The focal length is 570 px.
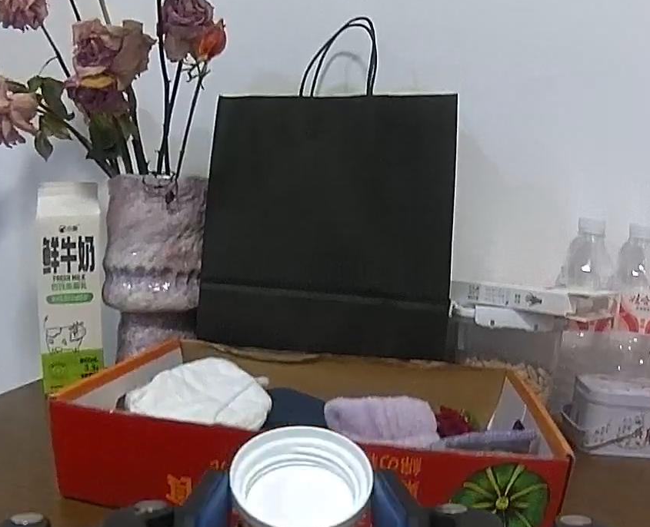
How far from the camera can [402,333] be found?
0.542 meters

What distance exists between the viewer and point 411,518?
10.1 cm

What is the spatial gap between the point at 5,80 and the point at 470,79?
514 mm

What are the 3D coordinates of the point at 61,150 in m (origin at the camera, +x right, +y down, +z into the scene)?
(-0.373, -0.173, 0.754)

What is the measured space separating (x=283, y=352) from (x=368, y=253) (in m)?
0.128

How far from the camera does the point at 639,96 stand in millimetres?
589

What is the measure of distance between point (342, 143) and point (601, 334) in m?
0.337

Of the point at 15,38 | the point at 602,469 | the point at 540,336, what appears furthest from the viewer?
the point at 15,38

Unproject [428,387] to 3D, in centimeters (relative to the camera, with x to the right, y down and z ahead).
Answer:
(9.8, 11.5, 52.2)

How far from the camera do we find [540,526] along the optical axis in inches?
11.48

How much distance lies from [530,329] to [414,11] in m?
0.399

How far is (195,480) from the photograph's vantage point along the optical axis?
0.322 metres

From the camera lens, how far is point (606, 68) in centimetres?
59.6

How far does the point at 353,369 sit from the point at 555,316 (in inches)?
7.79

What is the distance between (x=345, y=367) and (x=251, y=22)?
0.451m

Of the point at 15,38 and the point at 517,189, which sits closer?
the point at 517,189

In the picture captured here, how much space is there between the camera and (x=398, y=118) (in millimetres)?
541

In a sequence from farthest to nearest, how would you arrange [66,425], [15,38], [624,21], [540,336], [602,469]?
[15,38], [624,21], [540,336], [602,469], [66,425]

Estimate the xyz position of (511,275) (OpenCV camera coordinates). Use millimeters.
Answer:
(214, 10, 634)

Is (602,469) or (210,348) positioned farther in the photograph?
(210,348)

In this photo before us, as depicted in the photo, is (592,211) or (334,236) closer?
(334,236)

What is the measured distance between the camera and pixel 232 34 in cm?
69.2

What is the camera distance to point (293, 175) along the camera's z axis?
22.47 inches
